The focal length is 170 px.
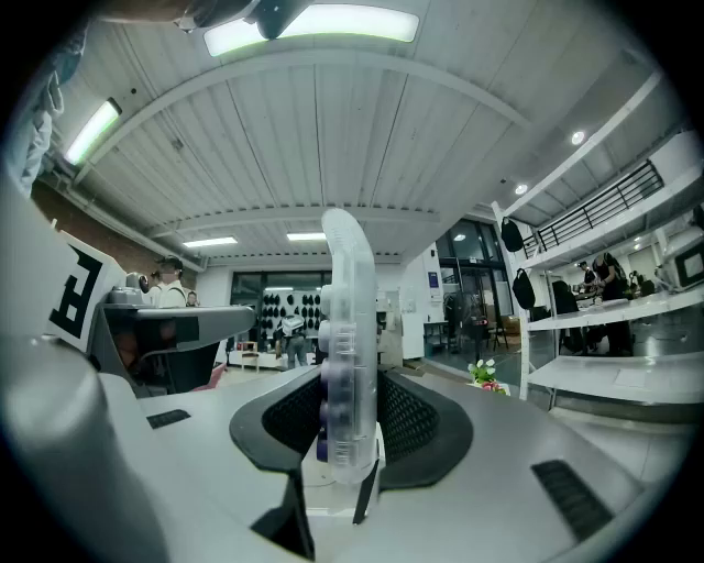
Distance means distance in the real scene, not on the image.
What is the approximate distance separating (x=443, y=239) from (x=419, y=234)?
105.37 inches

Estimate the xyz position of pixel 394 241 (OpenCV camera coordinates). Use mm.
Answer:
(903, -911, 3595)

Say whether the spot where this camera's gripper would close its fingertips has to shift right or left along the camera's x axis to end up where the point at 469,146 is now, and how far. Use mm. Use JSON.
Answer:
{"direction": "right", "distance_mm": 1296}

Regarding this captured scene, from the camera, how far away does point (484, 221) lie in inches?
223.70

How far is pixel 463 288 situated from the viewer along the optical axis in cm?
468.9

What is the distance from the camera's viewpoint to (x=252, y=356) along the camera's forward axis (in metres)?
3.13

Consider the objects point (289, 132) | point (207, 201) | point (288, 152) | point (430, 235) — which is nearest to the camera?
point (289, 132)

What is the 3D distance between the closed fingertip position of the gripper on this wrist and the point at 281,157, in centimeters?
215.5

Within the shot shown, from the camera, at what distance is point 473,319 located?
143.6cm

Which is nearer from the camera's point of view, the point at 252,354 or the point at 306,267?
the point at 252,354

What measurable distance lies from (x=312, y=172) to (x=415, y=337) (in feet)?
11.74

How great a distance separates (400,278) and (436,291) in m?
1.08

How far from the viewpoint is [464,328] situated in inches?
58.55

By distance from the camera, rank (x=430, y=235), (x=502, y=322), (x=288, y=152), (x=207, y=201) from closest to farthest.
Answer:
(x=288, y=152) → (x=207, y=201) → (x=430, y=235) → (x=502, y=322)

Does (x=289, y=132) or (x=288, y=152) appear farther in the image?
(x=288, y=152)

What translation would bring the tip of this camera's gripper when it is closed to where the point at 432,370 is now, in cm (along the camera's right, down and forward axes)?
(142.9, 153.8, 251.9)

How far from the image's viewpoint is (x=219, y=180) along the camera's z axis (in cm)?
161.3

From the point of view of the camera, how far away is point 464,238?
535.7 centimetres

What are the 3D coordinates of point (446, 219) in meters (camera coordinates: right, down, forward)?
(1.516, -1.034, 2.434)

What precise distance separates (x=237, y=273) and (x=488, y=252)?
28.359 feet

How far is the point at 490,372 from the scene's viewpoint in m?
0.52

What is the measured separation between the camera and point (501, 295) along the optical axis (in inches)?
190.87

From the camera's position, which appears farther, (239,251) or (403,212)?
(239,251)

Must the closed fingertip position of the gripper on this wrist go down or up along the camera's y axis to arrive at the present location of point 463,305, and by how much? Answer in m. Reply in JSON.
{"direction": "down", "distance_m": 0.191}

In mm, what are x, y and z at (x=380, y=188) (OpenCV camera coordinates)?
(358, -1285, 2088)

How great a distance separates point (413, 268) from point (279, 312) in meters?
3.71

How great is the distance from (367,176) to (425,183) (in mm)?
792
